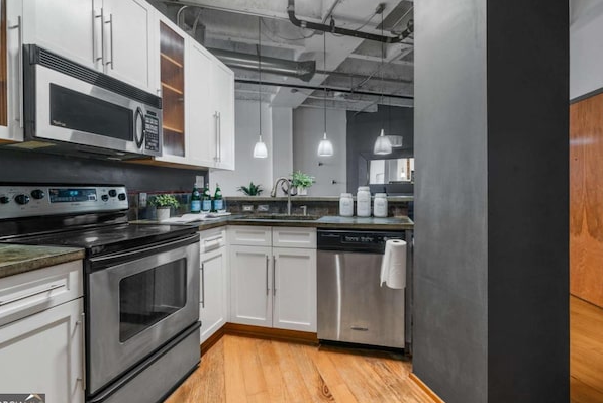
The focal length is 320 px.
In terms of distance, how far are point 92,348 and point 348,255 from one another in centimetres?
154

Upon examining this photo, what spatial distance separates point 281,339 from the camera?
2469mm

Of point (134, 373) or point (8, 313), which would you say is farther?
point (134, 373)

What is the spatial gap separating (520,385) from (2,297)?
1990 mm

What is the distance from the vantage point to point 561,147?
4.62 feet

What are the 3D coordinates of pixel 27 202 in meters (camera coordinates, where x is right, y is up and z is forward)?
(-1.35, 0.00, 1.58)

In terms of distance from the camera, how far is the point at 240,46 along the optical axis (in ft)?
13.9

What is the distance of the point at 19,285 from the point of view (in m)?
1.06

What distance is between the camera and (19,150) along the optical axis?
162cm

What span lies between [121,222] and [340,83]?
3.95 meters

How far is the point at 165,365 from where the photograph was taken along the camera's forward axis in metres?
1.75

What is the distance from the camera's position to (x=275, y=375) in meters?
2.00

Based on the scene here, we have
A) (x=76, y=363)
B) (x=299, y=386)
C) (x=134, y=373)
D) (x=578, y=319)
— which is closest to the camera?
(x=76, y=363)

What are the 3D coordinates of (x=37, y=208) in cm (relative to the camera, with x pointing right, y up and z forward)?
(-133, -3, 162)

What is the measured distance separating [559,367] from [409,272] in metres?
0.90

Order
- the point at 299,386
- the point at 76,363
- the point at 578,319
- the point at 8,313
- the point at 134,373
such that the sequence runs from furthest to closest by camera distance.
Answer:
the point at 578,319 > the point at 299,386 > the point at 134,373 > the point at 76,363 > the point at 8,313

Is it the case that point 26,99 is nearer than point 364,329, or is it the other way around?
point 26,99

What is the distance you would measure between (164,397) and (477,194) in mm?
1905

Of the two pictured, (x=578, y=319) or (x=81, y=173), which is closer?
(x=81, y=173)

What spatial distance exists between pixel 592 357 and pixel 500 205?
169cm

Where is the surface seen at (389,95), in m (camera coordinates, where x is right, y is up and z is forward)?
(1.46, 1.76, 5.24)

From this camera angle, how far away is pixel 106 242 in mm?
1376

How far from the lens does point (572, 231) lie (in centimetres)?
337
